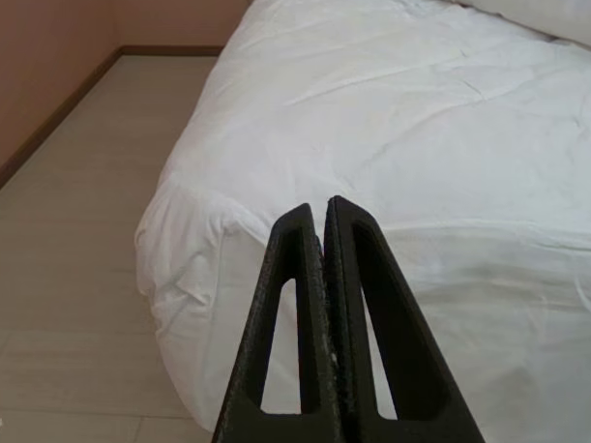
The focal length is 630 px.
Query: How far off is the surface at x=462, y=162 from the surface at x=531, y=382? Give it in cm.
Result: Approx. 17.9 cm
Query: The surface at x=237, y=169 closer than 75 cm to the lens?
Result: Yes
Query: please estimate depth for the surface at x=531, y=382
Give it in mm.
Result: Approx. 491 mm
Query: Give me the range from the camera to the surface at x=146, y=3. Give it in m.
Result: Approx. 2.583 m
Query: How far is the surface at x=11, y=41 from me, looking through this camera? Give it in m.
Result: Approx. 1.700 m
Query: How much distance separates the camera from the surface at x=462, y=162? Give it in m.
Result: Approx. 0.497 m
